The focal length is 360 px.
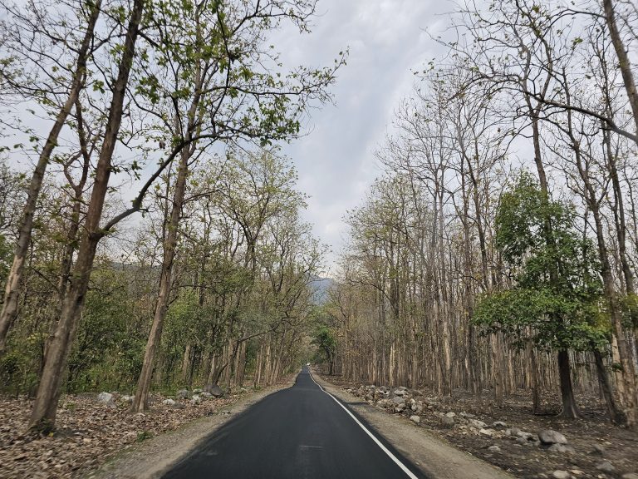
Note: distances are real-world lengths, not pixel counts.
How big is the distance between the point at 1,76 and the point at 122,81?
251 cm

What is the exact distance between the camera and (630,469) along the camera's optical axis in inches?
310

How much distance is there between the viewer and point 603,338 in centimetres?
1274

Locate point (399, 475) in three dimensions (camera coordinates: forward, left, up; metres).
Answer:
(6.55, -1.44, -4.23)

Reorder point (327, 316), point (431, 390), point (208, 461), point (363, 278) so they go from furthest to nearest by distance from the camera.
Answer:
point (327, 316)
point (363, 278)
point (431, 390)
point (208, 461)

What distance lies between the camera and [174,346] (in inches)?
1030

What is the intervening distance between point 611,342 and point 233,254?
19597 mm

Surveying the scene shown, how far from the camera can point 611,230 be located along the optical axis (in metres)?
24.8

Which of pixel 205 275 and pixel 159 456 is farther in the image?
pixel 205 275

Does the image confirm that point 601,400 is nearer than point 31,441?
No

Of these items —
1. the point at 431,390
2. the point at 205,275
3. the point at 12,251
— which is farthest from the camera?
the point at 431,390

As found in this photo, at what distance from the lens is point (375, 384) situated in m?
39.1

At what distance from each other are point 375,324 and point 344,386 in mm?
8630

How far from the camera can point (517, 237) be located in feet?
50.7

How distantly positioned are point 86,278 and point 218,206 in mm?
14311

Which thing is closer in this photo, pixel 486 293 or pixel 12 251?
pixel 12 251

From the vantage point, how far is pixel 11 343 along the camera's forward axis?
14.2 m

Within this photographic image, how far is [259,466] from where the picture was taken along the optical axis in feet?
21.3

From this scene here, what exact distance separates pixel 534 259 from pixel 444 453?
346 inches

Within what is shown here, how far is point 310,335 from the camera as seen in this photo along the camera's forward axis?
6456 centimetres

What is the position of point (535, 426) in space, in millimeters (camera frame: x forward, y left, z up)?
(13422, -7965, -6865)

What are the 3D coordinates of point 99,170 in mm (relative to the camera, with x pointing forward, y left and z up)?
(8961, 5400, 1705)

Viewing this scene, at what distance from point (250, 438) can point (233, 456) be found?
6.41ft
